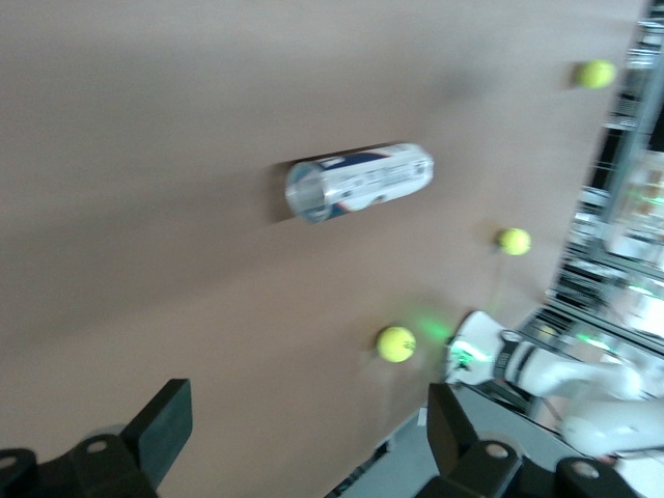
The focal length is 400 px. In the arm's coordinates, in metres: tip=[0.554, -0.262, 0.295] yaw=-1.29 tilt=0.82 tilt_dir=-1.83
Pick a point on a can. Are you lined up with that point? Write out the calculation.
Can: at (330, 187)
Where the gripper would land, going straight down: (97, 215)
Error right in the image ≈ 0.230 m
Error up in the image ≈ -0.013 m (measured parallel to the ground, though from here the point appears above the landing spot)
Image right, in the arm's axes = (cos(yaw), sin(yaw)) = (cos(-1.29), sin(-1.29)) = (0.277, -0.961)
Image up, in the arm's axes = (-sin(yaw), cos(yaw)) = (0.961, 0.277)
Move = error right * image right + error up * image up = 0.230 * (0.277, -0.961) + (-0.013) * (0.961, 0.277) = (0.051, -0.225) m
New position = tip + move = (0.554, -0.262) + (0.051, -0.225) = (0.605, -0.487) m
Distance to move = sqrt(0.051^2 + (-0.225)^2) = 0.231 m
Lined up (within 0.02 m)? 0.231 >= 0.02, so no
